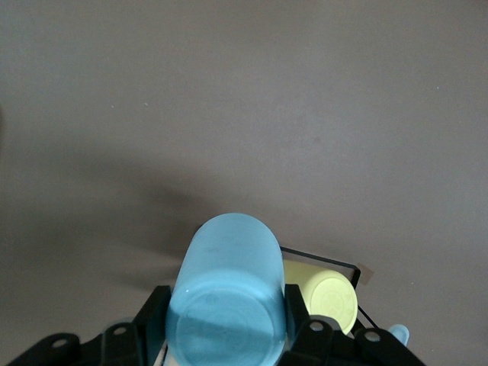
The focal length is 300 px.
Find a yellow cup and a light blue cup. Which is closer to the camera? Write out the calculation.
Yellow cup: at (328, 293), depth ≈ 25.1 cm
Light blue cup: at (226, 319), depth ≈ 12.8 cm
Depths: 12.8 < 25.1
Closer: light blue cup
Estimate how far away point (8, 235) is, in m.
0.366
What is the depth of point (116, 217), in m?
0.375
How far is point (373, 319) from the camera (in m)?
0.430
